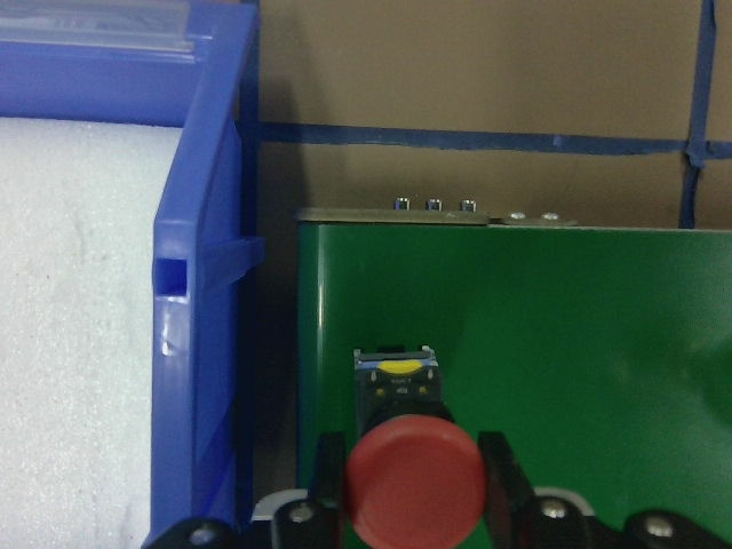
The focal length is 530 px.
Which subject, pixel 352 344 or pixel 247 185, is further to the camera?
pixel 247 185

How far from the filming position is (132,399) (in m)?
0.259

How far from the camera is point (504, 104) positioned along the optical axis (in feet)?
0.934

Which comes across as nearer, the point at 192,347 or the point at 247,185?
the point at 192,347

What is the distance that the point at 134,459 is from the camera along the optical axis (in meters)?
0.262

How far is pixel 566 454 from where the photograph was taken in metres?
0.232

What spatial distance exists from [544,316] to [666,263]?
60 millimetres

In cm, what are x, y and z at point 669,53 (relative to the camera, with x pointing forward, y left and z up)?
(28.7, -16.3, 12.1)

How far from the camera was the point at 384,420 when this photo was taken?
0.494 ft

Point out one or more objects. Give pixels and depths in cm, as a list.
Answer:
- red button (413, 486): 13.6 cm

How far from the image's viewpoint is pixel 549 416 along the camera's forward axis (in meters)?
0.230

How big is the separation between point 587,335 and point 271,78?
0.200 m

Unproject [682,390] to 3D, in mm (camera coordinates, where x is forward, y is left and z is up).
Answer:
(238, -141, -51)

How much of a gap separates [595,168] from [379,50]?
0.439 feet

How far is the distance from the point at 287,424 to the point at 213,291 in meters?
0.146

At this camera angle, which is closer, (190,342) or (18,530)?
(190,342)

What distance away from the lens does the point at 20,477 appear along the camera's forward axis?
0.259m

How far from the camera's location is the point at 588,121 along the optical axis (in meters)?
0.289
